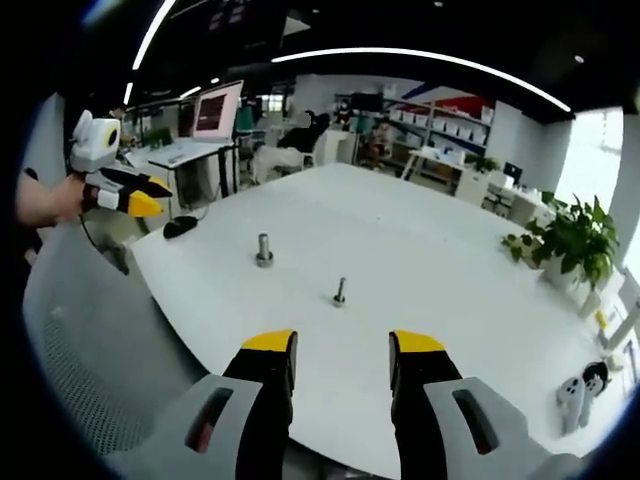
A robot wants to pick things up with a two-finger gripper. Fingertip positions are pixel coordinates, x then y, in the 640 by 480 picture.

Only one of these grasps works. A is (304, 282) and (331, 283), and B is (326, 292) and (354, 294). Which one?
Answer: B

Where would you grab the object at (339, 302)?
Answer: [[330, 294], [351, 292]]

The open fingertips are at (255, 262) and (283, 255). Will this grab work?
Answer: No

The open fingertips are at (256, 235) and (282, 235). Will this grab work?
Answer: No

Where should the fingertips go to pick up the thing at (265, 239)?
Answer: [[251, 251], [277, 245]]

